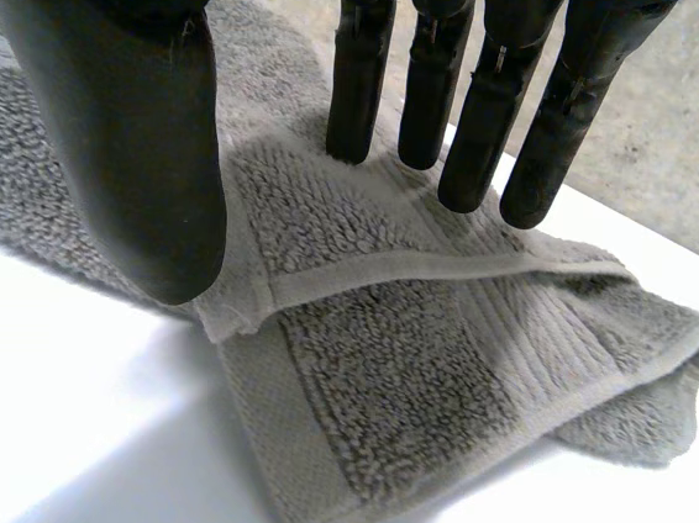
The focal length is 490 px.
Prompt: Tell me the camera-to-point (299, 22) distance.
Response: Estimated at 0.803 m.

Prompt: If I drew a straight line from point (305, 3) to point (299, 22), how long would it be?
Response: About 0.032 m apart.

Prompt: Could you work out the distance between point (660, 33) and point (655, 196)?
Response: Approximately 0.193 m.

